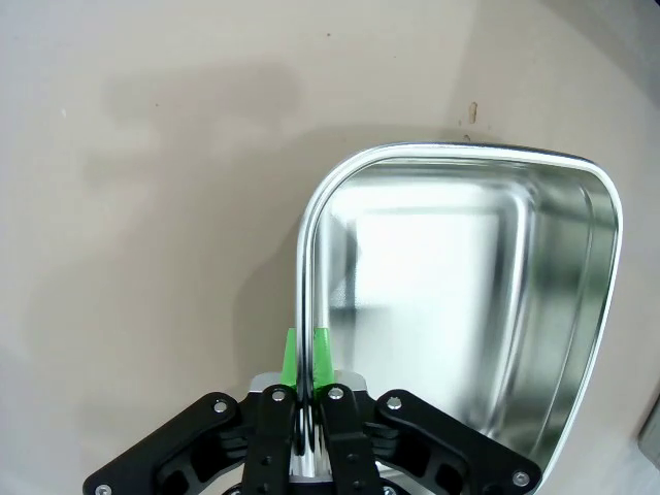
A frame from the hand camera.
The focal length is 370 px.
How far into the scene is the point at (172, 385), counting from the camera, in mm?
Maybe 164 mm.
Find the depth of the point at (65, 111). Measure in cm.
Roughly 12.6 cm.
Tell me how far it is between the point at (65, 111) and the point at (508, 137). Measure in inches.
Roughly 8.0 in.
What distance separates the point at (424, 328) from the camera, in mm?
170 mm from the camera.
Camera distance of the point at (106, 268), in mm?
Estimated at 146 mm.
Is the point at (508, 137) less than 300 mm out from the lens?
Yes
